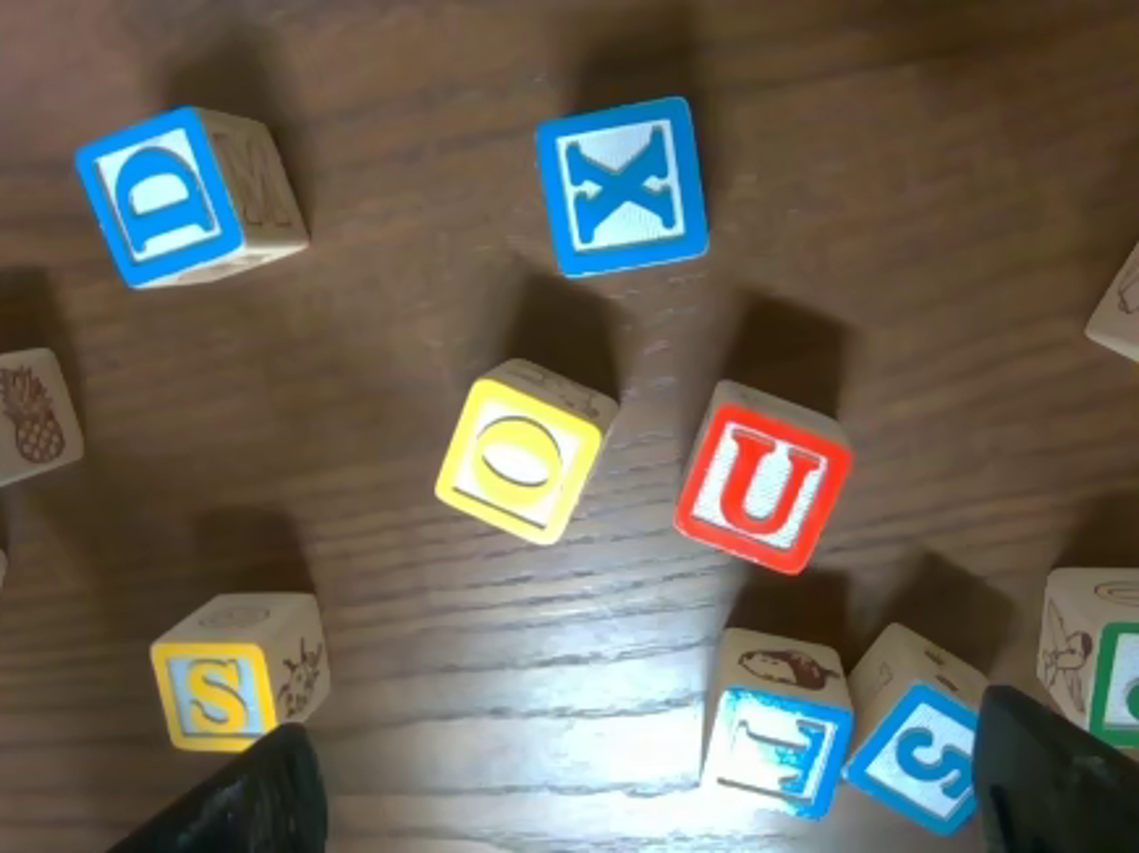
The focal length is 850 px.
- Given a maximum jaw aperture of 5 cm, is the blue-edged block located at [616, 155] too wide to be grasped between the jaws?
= no
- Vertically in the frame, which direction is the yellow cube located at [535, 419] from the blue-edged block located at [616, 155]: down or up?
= down
